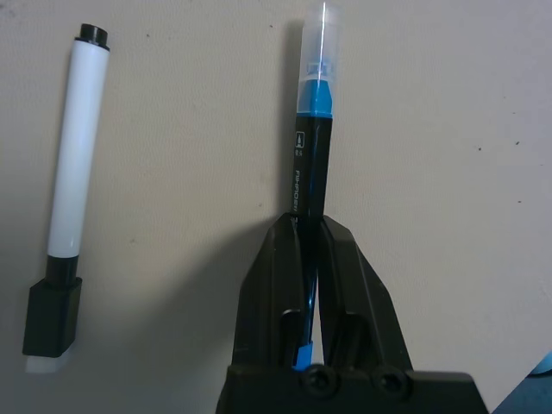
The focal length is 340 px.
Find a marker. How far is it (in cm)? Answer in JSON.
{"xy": [53, 308], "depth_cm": 12.9}
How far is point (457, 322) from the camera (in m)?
0.165
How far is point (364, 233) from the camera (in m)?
0.150
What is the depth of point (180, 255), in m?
0.139
